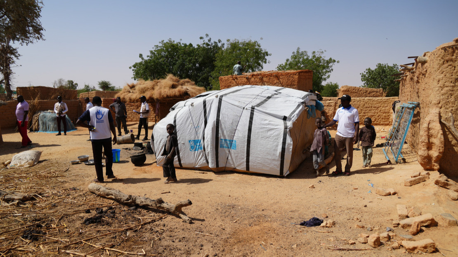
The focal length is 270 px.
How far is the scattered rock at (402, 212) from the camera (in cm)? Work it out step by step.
Edges: (402, 204), (402, 218)
Physical size ≈ 18.4 cm
Size in pixels = 218 − 204 = 14 px
Depth = focal length × physical size ÷ size in pixels = 270 × 18.4 ÷ 14 = 354.9 cm
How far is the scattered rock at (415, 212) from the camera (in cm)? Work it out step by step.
Edges: (407, 211), (421, 211)
Physical size ≈ 17.0 cm
Size in pixels = 421 − 407 = 14 px
Depth = focal length × physical size ÷ size in pixels = 270 × 17.0 ÷ 14 = 327.9 cm
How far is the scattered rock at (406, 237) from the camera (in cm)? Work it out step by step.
Edges: (399, 237), (413, 237)
Physical size ≈ 15.0 cm
Size in pixels = 413 − 399 = 14 px
Depth = focal length × physical size ÷ size in pixels = 270 × 15.0 ÷ 14 = 289.3 cm
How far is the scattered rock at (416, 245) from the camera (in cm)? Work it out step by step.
Edges: (401, 244), (435, 244)
Physical size ≈ 34.3 cm
Size in pixels = 435 − 401 = 34 px
Depth = focal length × physical size ÷ size in pixels = 270 × 34.3 ÷ 34 = 272.4 cm
